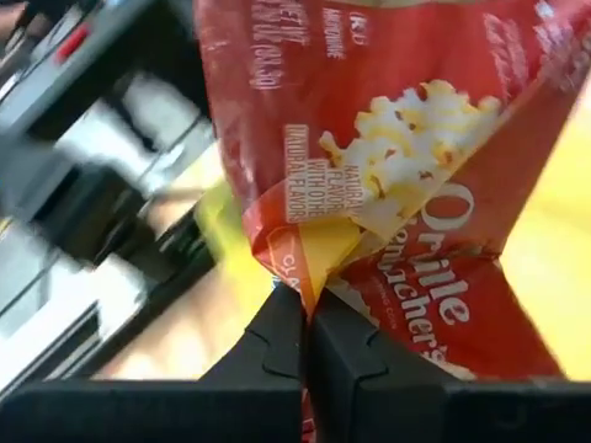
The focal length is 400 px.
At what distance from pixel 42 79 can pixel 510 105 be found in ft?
2.208

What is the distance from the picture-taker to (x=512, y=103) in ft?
0.297

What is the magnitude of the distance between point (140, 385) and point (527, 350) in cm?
11.4

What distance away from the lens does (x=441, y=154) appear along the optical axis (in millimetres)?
90

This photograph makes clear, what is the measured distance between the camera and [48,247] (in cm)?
29.1

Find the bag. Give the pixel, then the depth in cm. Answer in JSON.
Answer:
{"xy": [298, 273], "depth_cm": 8.5}

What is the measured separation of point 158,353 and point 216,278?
8.4 cm

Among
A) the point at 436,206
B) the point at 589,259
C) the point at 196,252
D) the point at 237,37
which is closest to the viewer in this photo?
the point at 237,37

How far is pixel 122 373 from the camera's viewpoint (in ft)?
1.174

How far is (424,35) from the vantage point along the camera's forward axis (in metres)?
0.088

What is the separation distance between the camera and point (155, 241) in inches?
14.00

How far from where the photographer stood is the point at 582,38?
3.64 inches

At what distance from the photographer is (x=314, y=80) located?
3.34 inches

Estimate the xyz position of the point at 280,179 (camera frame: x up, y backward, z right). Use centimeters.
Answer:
(0.9, -8.6, -0.3)

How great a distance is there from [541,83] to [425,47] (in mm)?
27

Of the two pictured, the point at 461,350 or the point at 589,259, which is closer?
the point at 461,350

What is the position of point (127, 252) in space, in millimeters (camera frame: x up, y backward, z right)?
(-28, -343, -149)

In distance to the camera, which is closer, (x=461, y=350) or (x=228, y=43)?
(x=228, y=43)
